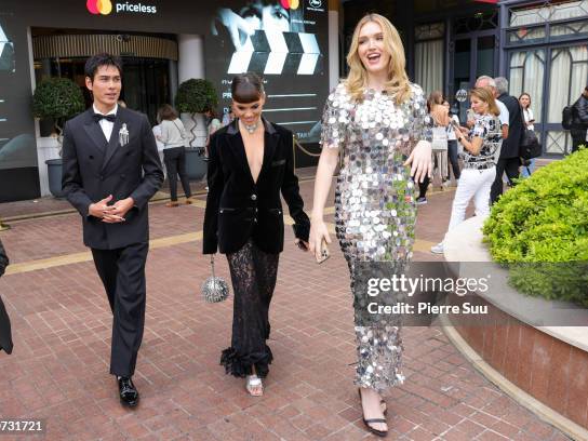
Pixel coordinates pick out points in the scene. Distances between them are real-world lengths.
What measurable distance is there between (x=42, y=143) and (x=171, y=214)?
4.07 meters

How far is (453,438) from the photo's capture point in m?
3.16

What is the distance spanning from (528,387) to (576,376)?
0.39 m

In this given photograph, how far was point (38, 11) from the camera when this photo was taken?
1181 centimetres

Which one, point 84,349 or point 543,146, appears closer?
point 84,349

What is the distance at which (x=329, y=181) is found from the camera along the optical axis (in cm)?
319

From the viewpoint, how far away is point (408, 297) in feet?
11.9

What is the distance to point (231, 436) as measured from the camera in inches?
128

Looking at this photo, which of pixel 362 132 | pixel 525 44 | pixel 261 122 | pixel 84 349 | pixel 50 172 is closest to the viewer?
pixel 362 132

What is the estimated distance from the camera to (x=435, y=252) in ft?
22.6

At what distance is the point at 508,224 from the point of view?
168 inches

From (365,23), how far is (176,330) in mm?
2946

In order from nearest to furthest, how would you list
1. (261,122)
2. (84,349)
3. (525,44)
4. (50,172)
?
(261,122)
(84,349)
(50,172)
(525,44)

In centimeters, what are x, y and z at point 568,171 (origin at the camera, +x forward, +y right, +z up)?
(441, 204, 37)

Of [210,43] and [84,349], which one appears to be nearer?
[84,349]

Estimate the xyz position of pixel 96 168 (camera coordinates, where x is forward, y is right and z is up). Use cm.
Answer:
(360, -120, 32)

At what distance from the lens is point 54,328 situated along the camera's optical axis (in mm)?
4992

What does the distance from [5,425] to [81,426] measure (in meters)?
0.45

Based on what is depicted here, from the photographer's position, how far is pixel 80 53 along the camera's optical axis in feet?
41.3

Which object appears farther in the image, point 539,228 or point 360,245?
point 539,228

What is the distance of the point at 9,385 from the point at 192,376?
121 cm

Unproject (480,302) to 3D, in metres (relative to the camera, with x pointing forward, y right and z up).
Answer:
(3.97, 1.25, -0.55)

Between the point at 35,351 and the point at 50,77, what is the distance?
935cm
